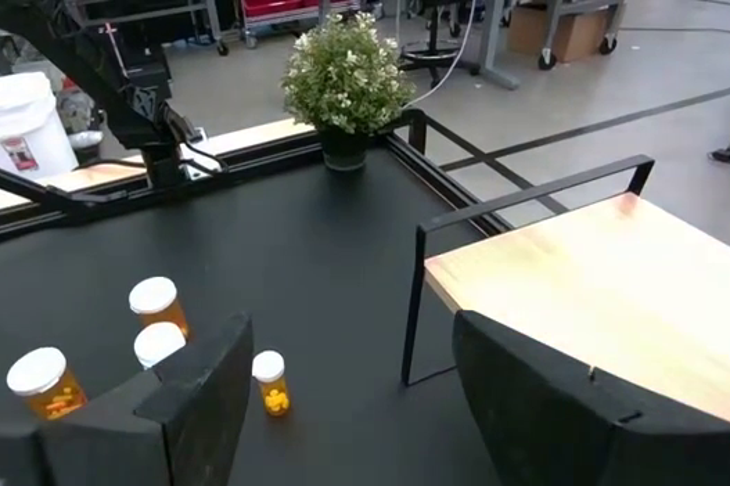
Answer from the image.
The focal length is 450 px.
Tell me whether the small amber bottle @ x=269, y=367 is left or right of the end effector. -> I'm going with left.
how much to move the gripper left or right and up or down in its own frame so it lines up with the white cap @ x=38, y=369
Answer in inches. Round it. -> The gripper should go 10 in left and 7 in down.
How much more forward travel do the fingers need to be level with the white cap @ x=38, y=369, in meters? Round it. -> 0.22 m more.
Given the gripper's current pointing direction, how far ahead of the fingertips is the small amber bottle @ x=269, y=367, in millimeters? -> It's 214 mm.
